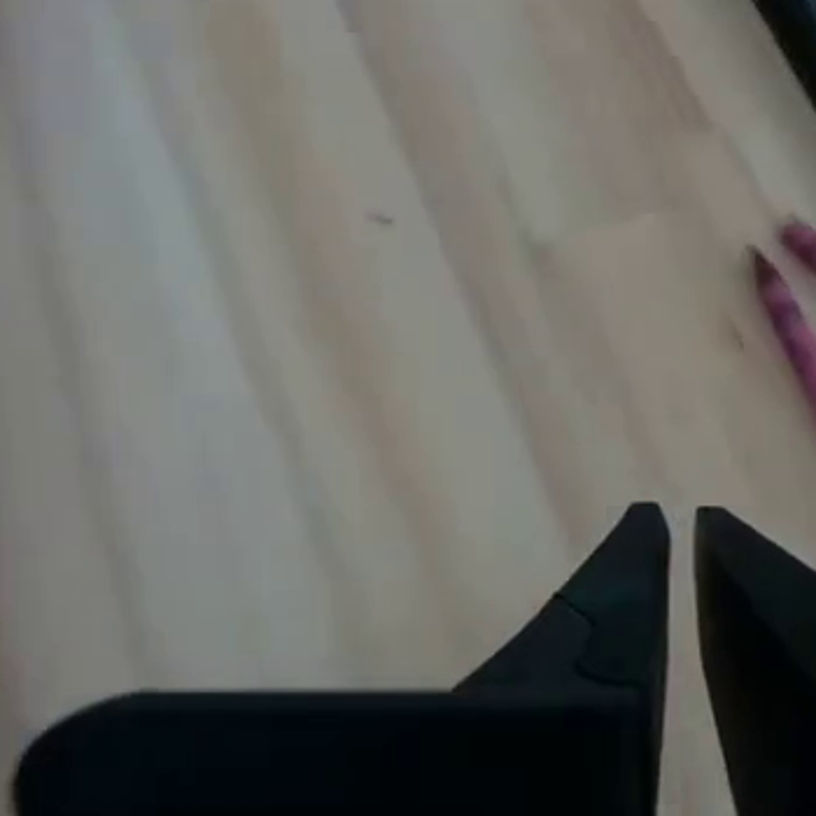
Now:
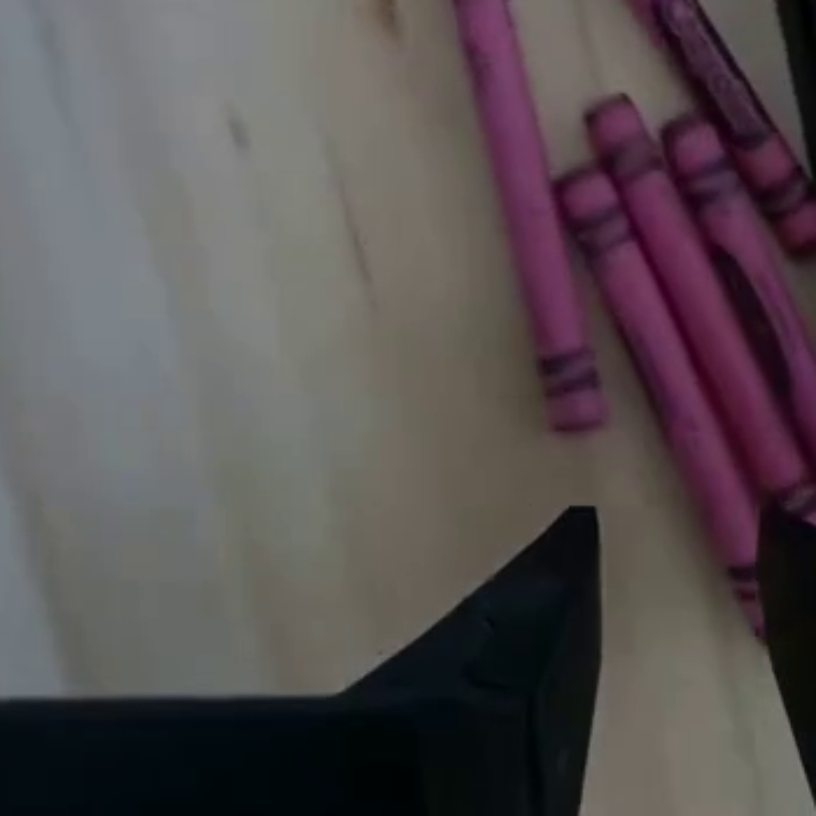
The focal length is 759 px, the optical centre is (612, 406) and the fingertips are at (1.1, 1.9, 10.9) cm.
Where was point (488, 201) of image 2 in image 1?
[812, 425]
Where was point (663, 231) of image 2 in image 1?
out of view
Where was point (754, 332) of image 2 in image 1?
out of view
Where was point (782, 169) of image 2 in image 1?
out of view
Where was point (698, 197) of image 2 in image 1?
out of view
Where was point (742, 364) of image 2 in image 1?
out of view
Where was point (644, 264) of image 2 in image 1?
out of view
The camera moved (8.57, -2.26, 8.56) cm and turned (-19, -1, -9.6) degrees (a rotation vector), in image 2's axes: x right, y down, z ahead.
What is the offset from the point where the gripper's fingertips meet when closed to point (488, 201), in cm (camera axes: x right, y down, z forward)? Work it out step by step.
Match in image 1: (812, 425)
Lens distortion: small
With the camera's turn undone = (812, 425) rotated by (19, 1, 9.6) degrees = (850, 203)
Disparity in x = 850 - 488 = 362 px
Pixels from centre = 850 - 612 = 238 px
Depth = (focal length · move right - pixels from centre · move ahead) / disparity = (759 · 8.57 - 238 · 8.56) / 362 = (6504.63 - 2037.28) / 362 = 4467.35 / 362 = 12.3 cm
Right of the camera = (x - centre x) · depth / focal length = (488 - 612) · 12.3 / 759 = -2.0 cm
Down from the camera = (y - centre y) · depth / focal length = (201 - 406) · 12.3 / 759 = -3.3 cm
From the fingertips = (right, down, depth) - fingertips = (-2.0, -3.3, 12.3) - (1.1, 1.9, 10.9) = (-3.1, -5.2, 1.4) cm
If I closed now, would that point be between the fingertips? no
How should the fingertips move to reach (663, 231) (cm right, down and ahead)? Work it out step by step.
Match in image 1: out of view, so can't triangulate
Estimated depth ≈ 11.9 cm
Right of the camera = (x - centre x) · depth / focal length = (663 - 612) · 11.9 / 759 = 0.8 cm
Down from the camera = (y - centre y) · depth / focal length = (231 - 406) · 11.9 / 759 = -2.7 cm
From the fingertips = (right, down, depth) - fingertips = (0.8, -2.7, 11.9) - (1.1, 1.9, 10.9) = (-0.3, -4.6, 1.0) cm
If I closed now, would that point be between the fingertips? no
